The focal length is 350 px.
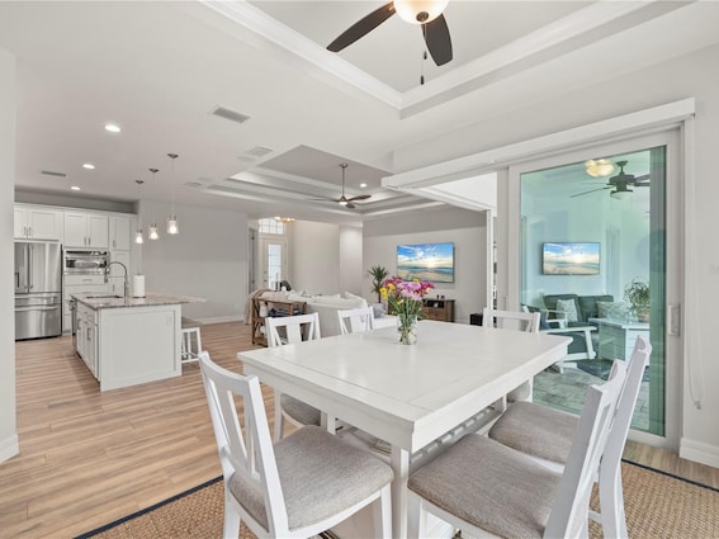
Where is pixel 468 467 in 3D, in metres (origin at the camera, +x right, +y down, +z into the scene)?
(0.37, 0.68, 1.23)

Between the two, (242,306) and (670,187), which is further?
(242,306)

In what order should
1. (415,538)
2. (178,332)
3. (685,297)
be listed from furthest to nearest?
(178,332), (685,297), (415,538)

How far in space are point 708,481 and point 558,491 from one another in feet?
6.47

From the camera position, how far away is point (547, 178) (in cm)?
310

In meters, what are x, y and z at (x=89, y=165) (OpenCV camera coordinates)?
(-3.67, -1.41, 4.70)

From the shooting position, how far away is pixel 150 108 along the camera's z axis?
302cm

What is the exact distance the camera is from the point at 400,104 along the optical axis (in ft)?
10.4

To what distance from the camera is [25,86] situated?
2632mm

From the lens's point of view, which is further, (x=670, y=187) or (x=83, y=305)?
(x=83, y=305)

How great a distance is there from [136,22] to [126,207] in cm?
647

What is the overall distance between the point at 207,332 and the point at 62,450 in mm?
4341

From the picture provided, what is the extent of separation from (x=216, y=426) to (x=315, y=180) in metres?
6.23

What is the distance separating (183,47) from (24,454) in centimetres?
283

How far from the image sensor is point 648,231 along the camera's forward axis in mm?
2587

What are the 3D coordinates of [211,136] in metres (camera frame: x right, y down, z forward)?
(-1.56, -1.39, 3.66)

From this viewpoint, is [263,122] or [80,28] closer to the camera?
[80,28]

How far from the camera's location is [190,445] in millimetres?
2434

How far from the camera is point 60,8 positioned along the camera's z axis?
1859mm

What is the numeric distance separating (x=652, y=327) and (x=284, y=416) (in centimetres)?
260

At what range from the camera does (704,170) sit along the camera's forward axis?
2.28 meters

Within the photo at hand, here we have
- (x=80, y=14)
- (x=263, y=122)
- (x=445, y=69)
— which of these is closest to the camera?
(x=80, y=14)

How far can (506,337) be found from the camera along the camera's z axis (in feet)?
6.96
